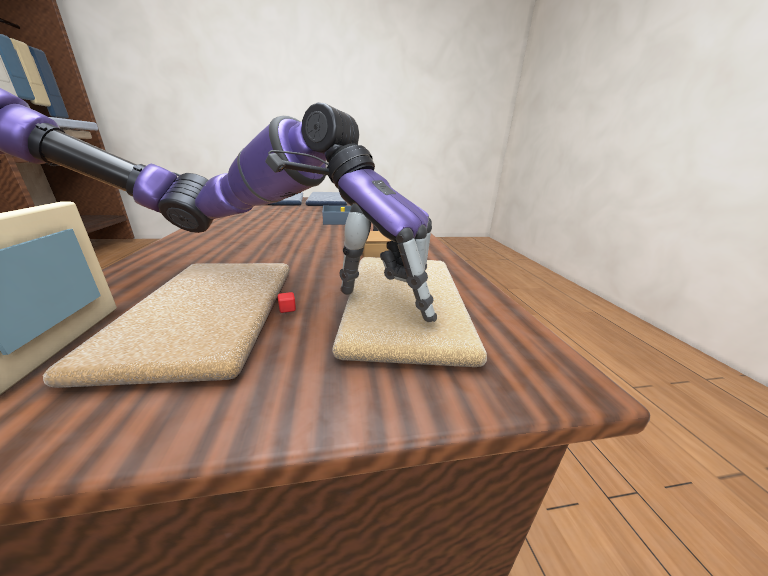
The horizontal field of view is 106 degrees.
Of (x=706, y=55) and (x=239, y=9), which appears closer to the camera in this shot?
(x=706, y=55)

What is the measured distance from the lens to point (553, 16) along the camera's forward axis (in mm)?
3144

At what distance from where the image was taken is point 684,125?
6.633ft

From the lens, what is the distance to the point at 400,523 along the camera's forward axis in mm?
513

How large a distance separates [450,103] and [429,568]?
171.78 inches

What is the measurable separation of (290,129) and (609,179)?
305.8 centimetres

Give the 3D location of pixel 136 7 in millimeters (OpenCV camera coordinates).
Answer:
(-2474, -2803, 2883)

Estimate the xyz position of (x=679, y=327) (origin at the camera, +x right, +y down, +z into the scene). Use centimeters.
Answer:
(214.5, 28.7, 209.4)

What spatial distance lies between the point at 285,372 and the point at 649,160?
3.075 meters

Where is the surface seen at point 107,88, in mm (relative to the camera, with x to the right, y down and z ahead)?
(-2973, -2145, 3102)

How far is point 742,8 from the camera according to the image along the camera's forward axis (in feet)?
5.646

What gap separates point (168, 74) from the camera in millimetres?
3137

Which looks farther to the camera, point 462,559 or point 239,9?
point 239,9

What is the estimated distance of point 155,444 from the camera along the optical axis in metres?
0.339

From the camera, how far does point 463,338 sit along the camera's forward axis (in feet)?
1.638

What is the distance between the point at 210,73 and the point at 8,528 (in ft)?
13.630

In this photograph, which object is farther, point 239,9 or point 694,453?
point 239,9

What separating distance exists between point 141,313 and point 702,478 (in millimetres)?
1987

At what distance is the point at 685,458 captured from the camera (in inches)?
49.01

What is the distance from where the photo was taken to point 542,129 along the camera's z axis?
336.6 centimetres

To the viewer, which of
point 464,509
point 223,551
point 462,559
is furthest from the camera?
point 462,559

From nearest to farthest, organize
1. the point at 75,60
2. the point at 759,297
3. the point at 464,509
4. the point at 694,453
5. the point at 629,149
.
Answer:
the point at 464,509
the point at 694,453
the point at 759,297
the point at 629,149
the point at 75,60

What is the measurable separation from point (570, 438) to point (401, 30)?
430.4cm
